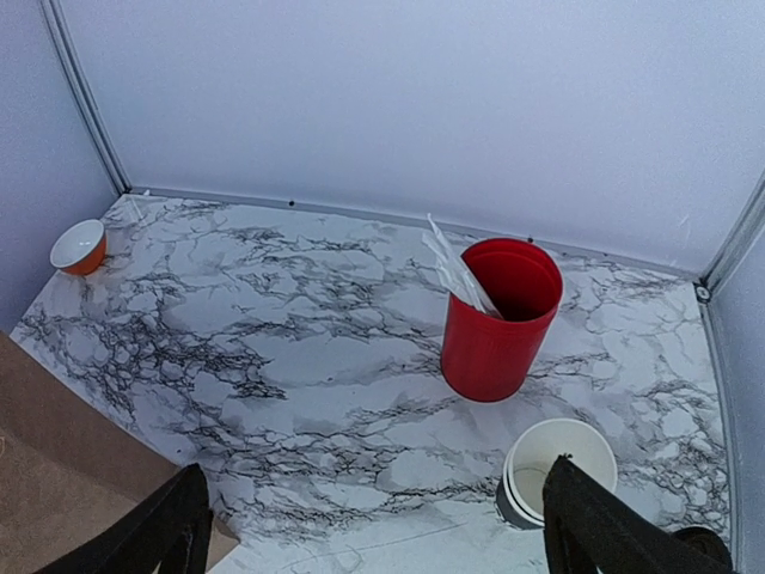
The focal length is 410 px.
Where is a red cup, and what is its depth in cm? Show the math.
Location: (487, 353)
Edge pixels: (448, 304), (544, 335)
Span in pixels = √((544 − 448)² + (335 − 304)²) = 101 px
Actual span ≈ 9.3 cm
Distance from the camera = focal length × actual span / span in pixels = 410 × 9.3 / 101 = 37.8 cm
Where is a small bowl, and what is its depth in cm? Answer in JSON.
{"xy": [78, 251], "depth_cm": 61.8}
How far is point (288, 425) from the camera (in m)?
0.436
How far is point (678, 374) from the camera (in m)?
0.433
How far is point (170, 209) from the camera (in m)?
0.718
